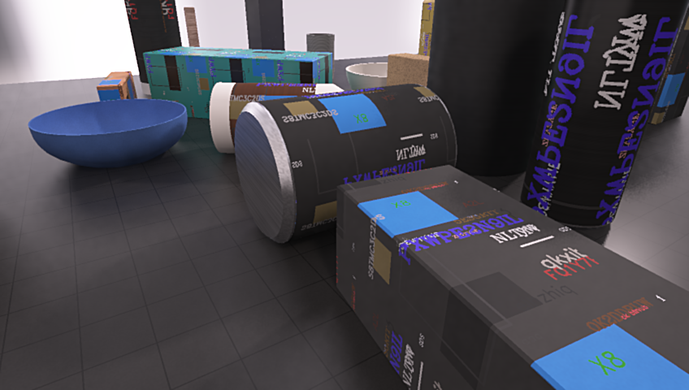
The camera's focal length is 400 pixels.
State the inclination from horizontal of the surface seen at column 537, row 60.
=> 90°.
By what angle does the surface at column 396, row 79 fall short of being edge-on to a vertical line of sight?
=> 0°.
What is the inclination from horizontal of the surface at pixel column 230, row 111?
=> 65°.
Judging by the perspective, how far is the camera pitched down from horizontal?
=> 26°.
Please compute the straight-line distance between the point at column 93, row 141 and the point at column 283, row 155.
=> 17.9 centimetres.
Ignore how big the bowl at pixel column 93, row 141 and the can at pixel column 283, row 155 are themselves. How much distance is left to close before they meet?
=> 10.2 centimetres.
